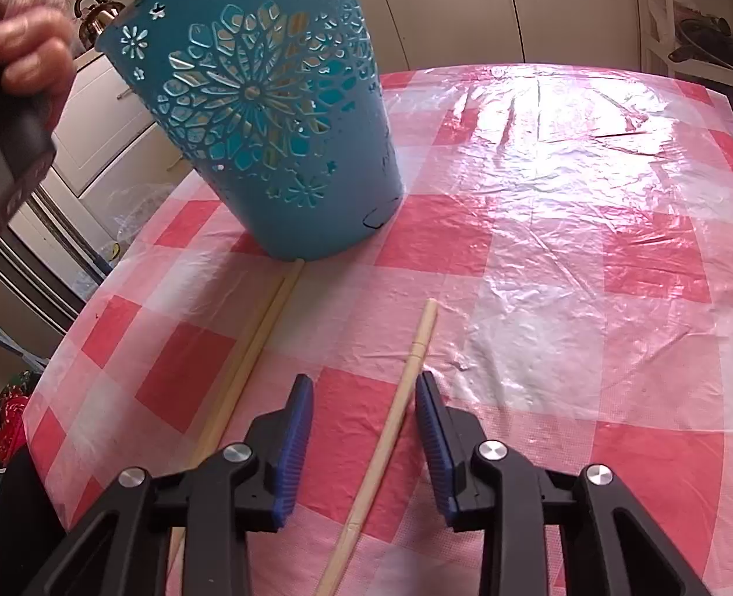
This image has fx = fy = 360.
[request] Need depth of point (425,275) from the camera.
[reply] 0.165 m
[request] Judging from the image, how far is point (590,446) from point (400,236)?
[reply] 0.135 m
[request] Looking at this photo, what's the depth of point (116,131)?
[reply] 0.862 m
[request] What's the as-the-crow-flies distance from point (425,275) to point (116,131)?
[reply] 1.212 m
